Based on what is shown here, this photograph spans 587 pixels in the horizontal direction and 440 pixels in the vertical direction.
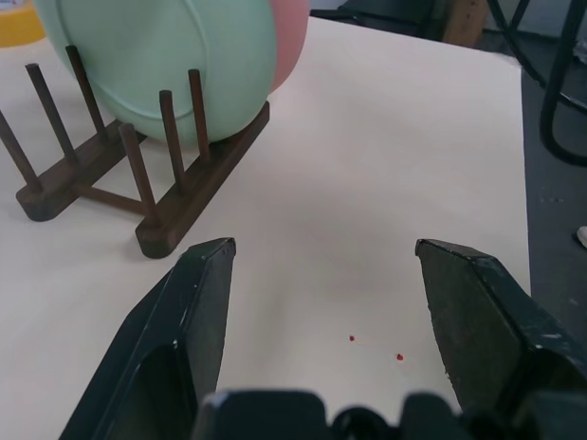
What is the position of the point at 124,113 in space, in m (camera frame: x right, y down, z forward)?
(-0.128, -0.081, 0.282)

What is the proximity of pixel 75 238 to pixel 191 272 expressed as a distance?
0.777 feet

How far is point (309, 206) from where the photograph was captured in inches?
11.93

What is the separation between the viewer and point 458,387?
3.11 inches

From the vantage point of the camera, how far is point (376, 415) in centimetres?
5.8

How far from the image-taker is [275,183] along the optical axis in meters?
0.321

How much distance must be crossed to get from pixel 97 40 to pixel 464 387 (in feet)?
0.950

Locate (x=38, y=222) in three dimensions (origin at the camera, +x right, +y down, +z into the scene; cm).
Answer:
(-18.9, 0.2, 27.6)

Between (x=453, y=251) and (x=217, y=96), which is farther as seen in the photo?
(x=217, y=96)

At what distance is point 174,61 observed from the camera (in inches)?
9.65

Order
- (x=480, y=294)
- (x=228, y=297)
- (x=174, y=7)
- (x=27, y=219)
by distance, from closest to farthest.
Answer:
(x=480, y=294) < (x=228, y=297) < (x=174, y=7) < (x=27, y=219)

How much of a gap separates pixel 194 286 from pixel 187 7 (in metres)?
0.209

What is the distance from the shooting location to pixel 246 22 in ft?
0.741

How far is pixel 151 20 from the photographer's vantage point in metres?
0.232

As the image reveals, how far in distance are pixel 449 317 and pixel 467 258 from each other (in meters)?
0.015

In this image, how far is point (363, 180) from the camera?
32.8 cm

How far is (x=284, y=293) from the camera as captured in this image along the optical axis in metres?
0.244

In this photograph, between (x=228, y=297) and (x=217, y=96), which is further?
(x=217, y=96)

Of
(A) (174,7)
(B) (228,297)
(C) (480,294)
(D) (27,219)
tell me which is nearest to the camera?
(C) (480,294)

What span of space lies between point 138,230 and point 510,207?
0.968 ft

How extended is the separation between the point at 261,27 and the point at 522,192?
10.36 inches

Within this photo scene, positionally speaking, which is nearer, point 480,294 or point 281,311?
point 480,294

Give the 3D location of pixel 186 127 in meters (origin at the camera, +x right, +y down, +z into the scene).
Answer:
(-0.078, -0.068, 0.273)
